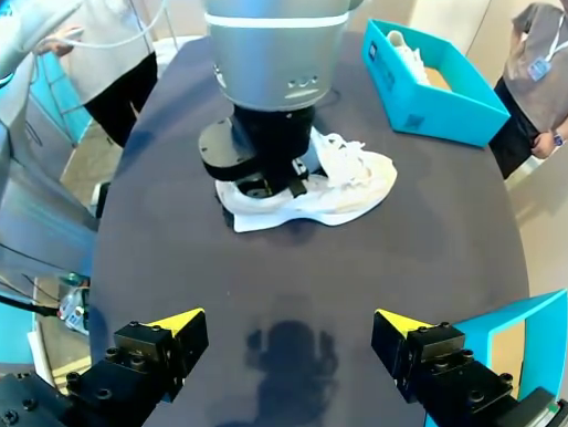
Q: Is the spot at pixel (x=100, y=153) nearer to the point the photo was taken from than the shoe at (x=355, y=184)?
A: No
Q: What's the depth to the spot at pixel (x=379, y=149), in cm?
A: 43.2 cm
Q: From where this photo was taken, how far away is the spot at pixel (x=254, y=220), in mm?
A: 363 mm
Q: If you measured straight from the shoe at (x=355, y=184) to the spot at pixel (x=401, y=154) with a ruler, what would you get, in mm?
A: 193 mm
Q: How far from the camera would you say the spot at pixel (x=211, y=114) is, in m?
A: 0.490 m
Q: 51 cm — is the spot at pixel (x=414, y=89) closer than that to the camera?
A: Yes
